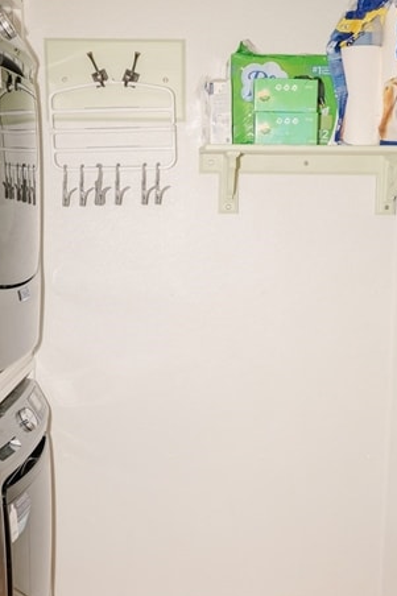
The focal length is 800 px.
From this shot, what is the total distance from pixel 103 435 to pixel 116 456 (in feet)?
0.28

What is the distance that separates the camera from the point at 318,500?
8.86 ft

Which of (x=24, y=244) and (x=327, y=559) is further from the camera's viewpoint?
(x=327, y=559)

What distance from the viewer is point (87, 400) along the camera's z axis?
2.64m

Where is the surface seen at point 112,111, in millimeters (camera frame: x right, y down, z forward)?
(-263, -572, 2509)

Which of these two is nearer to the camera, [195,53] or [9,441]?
[9,441]

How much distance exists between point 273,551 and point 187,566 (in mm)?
299

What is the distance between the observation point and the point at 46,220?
2.56 metres

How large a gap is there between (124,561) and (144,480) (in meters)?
0.30

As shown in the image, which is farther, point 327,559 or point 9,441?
point 327,559

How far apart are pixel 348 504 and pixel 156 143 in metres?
1.36

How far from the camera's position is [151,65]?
2.49 m

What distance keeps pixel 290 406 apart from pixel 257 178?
0.75m

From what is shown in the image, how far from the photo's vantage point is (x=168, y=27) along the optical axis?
2.49 m

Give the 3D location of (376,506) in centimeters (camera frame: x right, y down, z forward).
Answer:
(61, 71, 271)

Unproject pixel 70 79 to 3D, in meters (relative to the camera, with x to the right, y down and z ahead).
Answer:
(-0.39, -0.66, 2.49)

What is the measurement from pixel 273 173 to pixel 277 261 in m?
0.28

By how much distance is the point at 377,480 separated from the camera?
8.83 feet

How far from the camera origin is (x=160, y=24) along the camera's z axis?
2484 mm

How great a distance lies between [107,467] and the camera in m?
2.68

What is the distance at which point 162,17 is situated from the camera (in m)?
2.48
